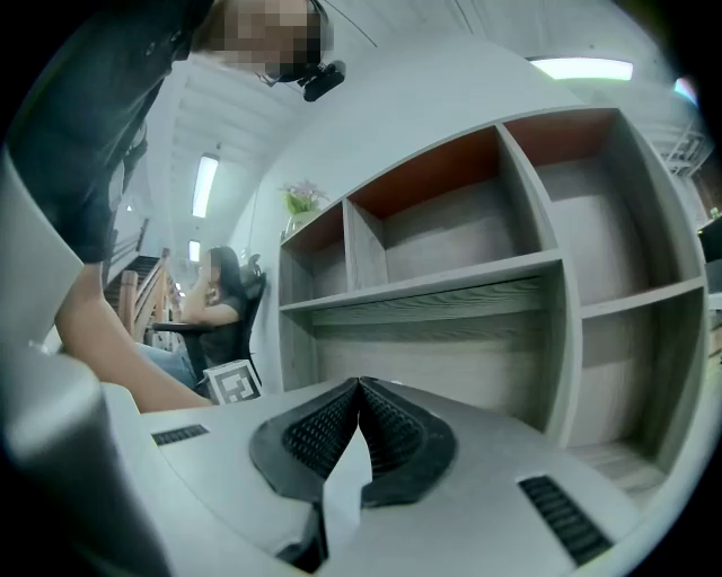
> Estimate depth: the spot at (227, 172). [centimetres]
About 163.2 centimetres.
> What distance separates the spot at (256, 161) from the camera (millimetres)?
About 1624 millimetres.
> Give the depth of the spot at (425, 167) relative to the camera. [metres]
About 0.257 metres.
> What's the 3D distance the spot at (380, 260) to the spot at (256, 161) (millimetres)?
About 2388 millimetres.
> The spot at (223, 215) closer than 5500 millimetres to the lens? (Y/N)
Y.
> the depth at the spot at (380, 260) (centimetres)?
About 39.9 centimetres.
